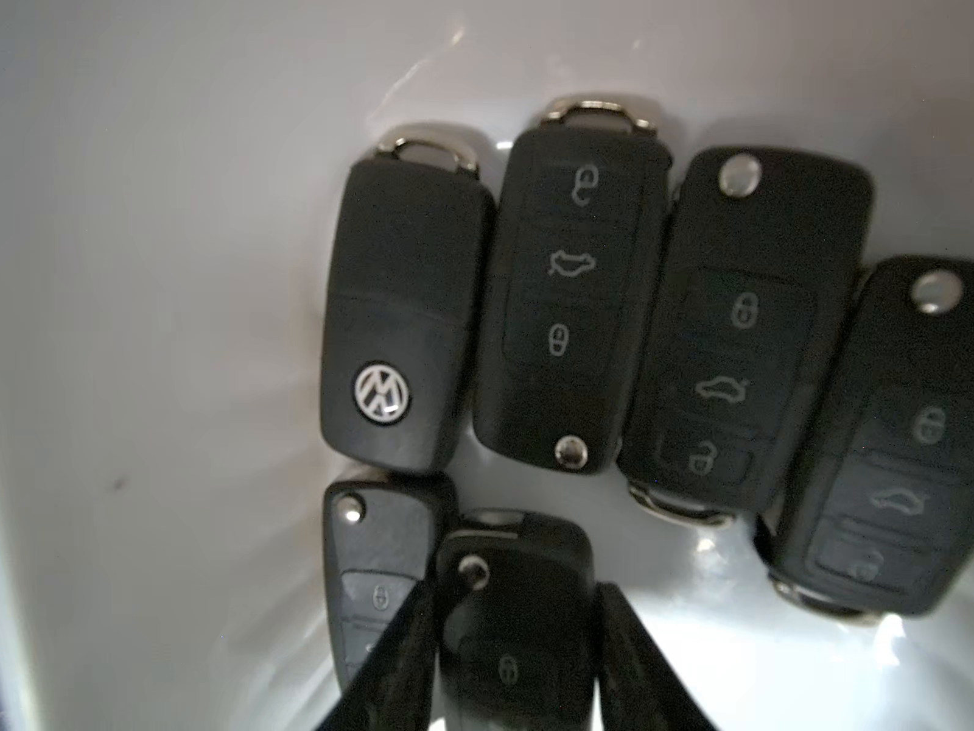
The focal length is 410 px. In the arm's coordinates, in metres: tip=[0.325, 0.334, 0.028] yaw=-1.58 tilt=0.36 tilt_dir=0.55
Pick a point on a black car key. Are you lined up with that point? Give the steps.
Black car key: at (513, 632)
Where the gripper would land: (521, 599)
Error right in the image ≈ 0.001 m
Error up in the image ≈ 0.001 m
Image right, in the arm's axes = (cos(yaw), sin(yaw)) = (cos(-1.58), sin(-1.58)) = (-0.009, -1.000)
Image up, in the arm's axes = (-sin(yaw), cos(yaw)) = (1.000, -0.009)
Move = error right × image right + error up × image up = 0.001 × (-0.009, -1.000) + 0.001 × (1.000, -0.009) = (0.001, -0.001) m
Target = tip + move = (0.325, 0.334) + (0.001, -0.001) = (0.326, 0.333) m
Length of the move = √(0.001² + (-0.001)²) = 0.001 m
Lined up (within 0.02 m)? 0.001 < 0.02, so yes
